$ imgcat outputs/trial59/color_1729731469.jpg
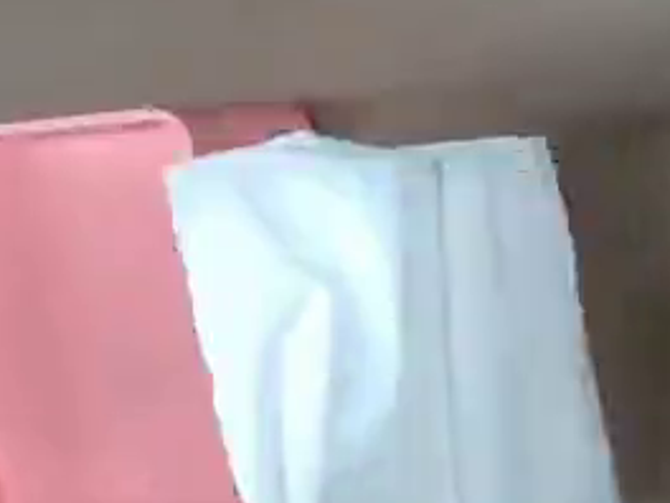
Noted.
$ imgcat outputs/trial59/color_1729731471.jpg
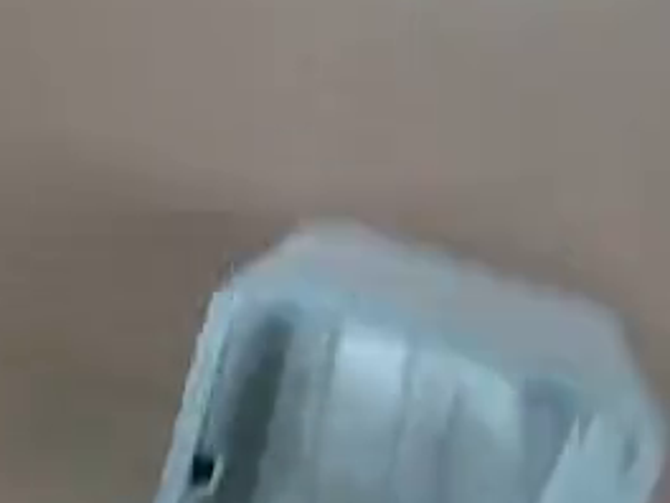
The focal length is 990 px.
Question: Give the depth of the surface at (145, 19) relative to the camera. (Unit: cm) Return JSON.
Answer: {"value_cm": 41}

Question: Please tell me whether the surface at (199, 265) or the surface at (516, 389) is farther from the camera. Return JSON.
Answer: {"value": "surface at (199, 265)"}

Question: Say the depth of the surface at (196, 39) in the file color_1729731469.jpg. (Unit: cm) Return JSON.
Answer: {"value_cm": 42}

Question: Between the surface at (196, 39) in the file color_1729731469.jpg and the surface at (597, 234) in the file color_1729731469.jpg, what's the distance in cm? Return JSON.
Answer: {"value_cm": 19}

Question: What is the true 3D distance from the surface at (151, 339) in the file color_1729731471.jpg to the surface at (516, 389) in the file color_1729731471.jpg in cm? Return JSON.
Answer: {"value_cm": 17}

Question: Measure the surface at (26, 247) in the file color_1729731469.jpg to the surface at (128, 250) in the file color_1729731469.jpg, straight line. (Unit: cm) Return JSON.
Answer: {"value_cm": 6}

